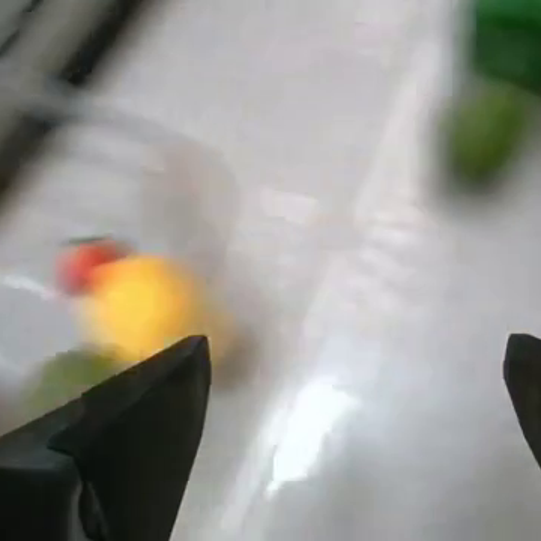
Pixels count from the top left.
> A tight bounding box around the green lime-like fruit at x=490, y=114 must grow to also include the yellow fruit at x=146, y=307. Which side edge has to be pushed outward, the right or left one?
left
> When the red fruit at x=95, y=253 and the green lime-like fruit at x=490, y=114 are slid together sideways, which edge of the red fruit at x=95, y=253 makes contact, right or left?
right
> Suppose a check flags an error unless the yellow fruit at x=146, y=307 sits right of the gripper from the camera's view. Would the check pass?
no
